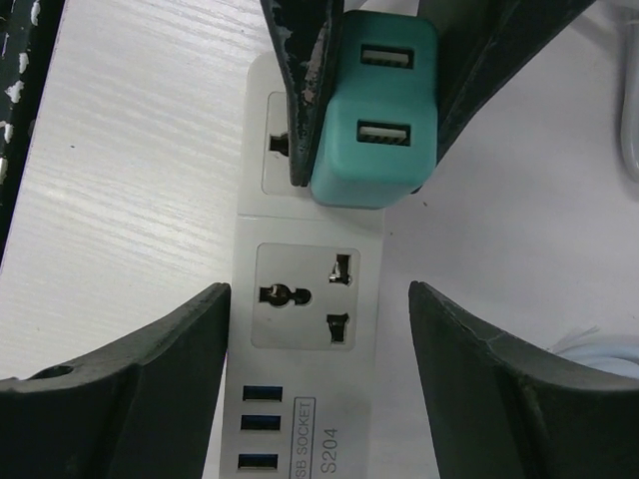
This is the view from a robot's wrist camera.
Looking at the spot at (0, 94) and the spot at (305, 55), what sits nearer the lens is the spot at (305, 55).
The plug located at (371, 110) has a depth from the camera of 9.6 cm.
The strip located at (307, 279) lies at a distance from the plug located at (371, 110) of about 6.2 cm.
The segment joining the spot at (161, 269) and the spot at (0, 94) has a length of 9.8 cm.
